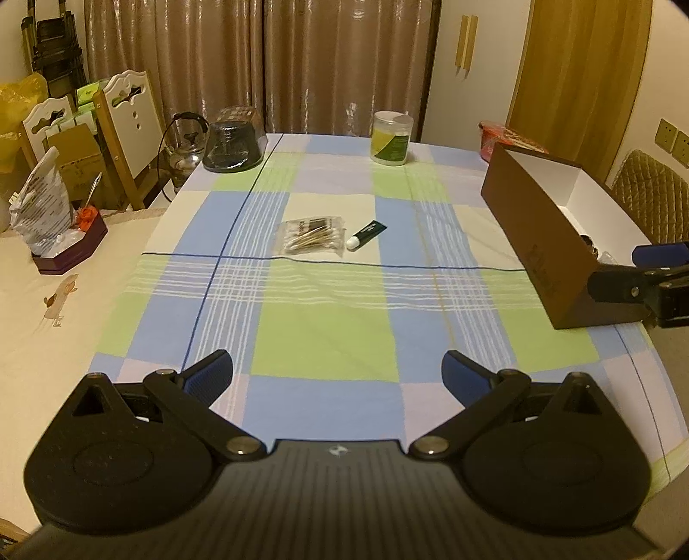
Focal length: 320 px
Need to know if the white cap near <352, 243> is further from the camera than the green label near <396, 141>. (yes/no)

No.

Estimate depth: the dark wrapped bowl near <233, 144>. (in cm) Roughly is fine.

56 cm.

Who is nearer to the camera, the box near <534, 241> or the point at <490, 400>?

The point at <490, 400>.

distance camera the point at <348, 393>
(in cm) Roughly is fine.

29 cm.

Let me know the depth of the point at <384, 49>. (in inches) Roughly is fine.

49 in.

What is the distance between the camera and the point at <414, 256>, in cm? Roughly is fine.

44 cm.

